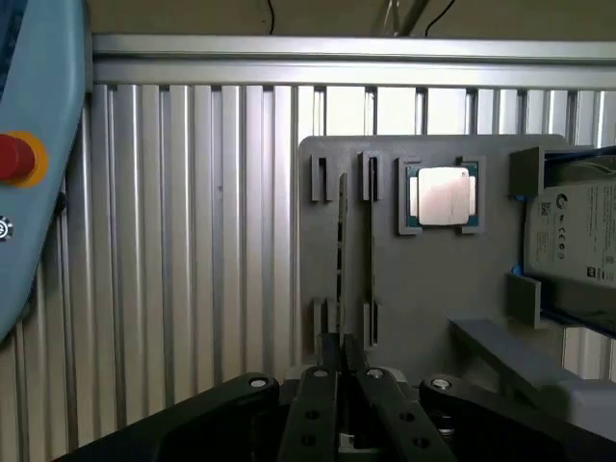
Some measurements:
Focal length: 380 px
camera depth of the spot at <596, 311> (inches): 9
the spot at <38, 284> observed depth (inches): 12
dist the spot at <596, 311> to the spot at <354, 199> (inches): 7
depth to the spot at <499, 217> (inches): 11
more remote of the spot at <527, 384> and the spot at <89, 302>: spot at <89, 302>
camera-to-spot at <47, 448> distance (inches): 12
